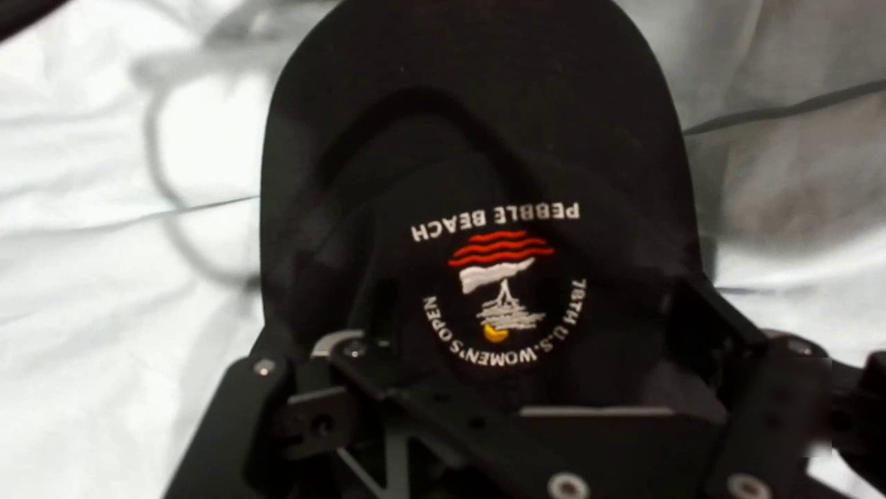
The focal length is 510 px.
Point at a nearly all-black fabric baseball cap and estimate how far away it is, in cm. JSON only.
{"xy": [481, 231], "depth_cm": 15.5}
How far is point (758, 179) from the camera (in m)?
0.196
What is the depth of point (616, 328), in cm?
16.1
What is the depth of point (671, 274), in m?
0.158
